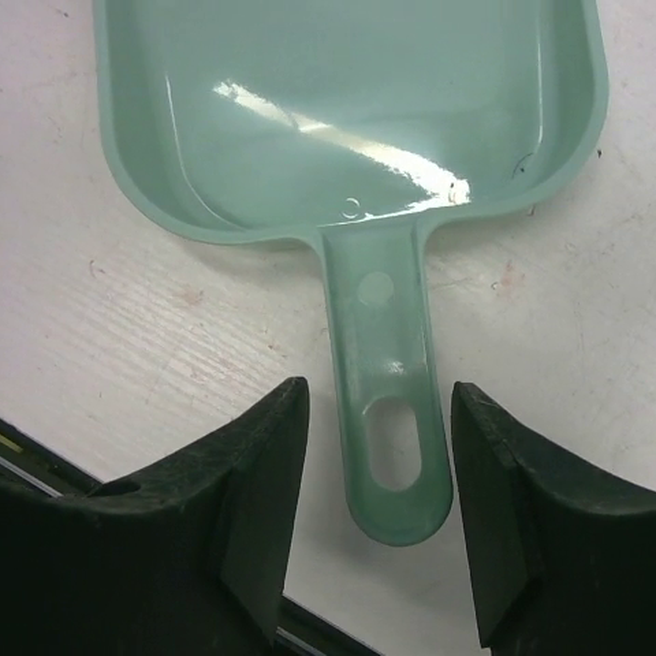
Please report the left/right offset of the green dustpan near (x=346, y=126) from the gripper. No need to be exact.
left by 1 centimetre
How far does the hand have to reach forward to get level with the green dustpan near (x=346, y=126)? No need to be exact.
8 centimetres
